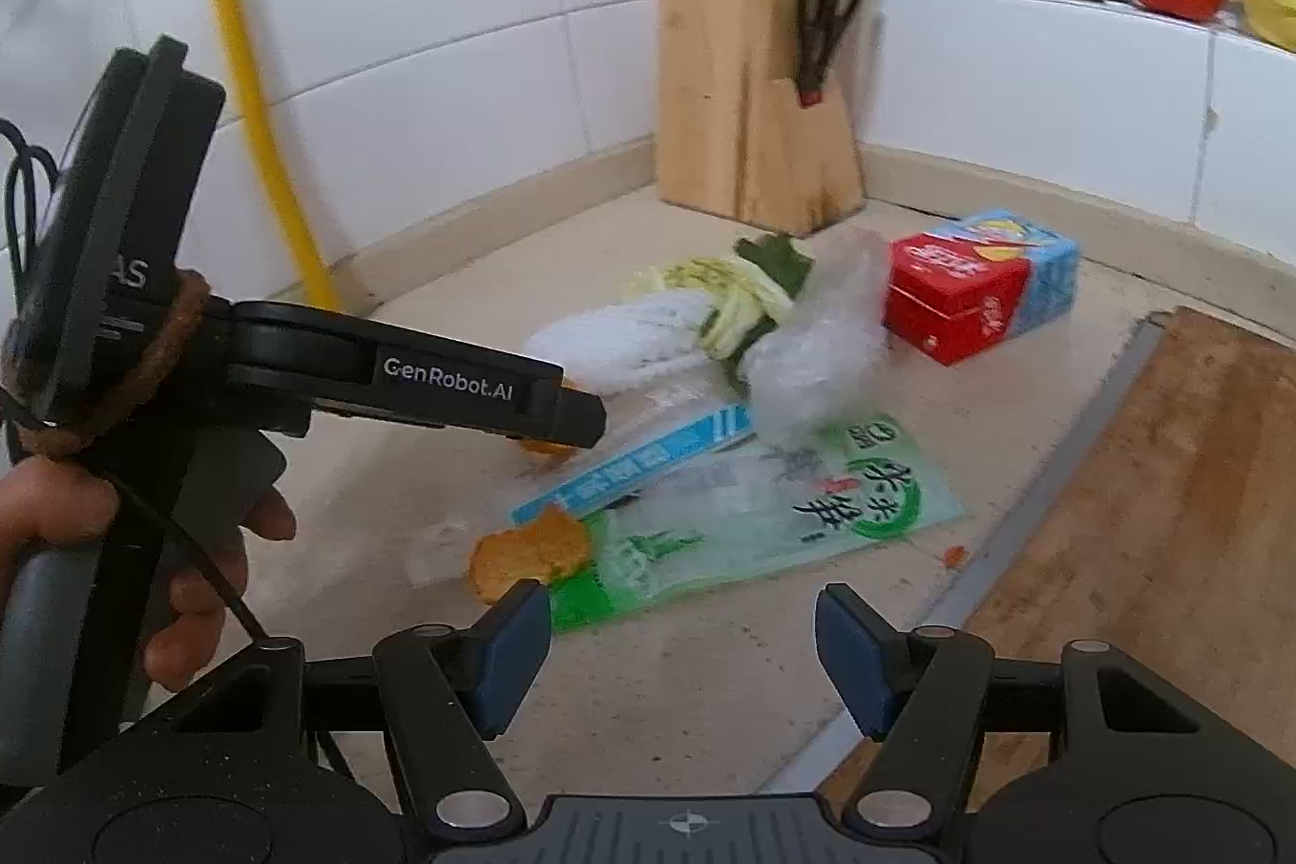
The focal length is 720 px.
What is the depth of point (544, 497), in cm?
28.2
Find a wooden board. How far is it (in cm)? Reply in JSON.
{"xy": [1253, 531], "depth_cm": 19.3}
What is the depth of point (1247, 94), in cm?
27.8
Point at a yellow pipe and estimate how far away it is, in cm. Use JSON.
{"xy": [257, 121], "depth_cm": 37.0}
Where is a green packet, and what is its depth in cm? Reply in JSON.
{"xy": [755, 510], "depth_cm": 26.8}
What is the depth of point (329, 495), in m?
0.318
